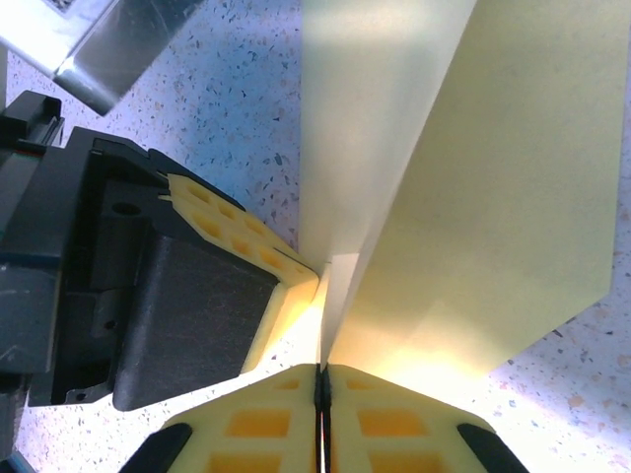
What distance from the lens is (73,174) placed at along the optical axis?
8.4 cm

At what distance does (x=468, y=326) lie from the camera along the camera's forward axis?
117mm

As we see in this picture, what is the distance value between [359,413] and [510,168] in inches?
3.19

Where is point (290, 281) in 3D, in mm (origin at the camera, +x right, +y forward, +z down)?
(-8, 115, 12)

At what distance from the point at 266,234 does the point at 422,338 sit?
0.06m

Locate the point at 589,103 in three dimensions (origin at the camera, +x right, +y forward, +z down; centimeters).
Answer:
(7.1, 9.9, -3.6)

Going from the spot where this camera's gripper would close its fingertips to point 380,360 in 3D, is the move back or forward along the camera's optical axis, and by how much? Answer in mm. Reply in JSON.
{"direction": "forward", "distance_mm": 38}

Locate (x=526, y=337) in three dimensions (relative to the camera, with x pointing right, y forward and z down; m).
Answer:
(0.060, 0.109, 0.028)

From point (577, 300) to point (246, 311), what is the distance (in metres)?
0.09

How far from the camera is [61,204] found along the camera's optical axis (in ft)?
0.24

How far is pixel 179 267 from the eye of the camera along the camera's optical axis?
9.2cm

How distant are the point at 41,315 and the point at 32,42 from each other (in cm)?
4.3

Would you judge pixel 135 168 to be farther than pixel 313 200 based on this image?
No

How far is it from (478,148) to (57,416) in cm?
30.7

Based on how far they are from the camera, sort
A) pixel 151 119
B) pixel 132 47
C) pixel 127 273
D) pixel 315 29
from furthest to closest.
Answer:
pixel 151 119, pixel 315 29, pixel 127 273, pixel 132 47

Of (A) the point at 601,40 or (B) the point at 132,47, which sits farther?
(A) the point at 601,40

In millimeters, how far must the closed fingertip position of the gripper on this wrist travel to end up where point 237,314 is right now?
30

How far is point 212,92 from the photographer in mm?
171

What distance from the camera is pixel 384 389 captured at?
0.245 ft

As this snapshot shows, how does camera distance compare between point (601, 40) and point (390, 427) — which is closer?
point (390, 427)

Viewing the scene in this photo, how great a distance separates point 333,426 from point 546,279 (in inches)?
3.03

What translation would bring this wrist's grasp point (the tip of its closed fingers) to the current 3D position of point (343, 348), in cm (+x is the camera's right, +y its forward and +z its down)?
(0.8, 4.5, 0.4)

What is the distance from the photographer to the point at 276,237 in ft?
0.47

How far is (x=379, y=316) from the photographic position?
13.1 cm

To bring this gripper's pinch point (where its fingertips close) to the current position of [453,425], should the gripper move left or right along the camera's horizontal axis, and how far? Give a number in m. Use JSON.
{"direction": "right", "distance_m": 0.021}

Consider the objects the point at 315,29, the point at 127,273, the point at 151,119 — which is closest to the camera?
the point at 127,273

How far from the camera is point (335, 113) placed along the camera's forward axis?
0.14m
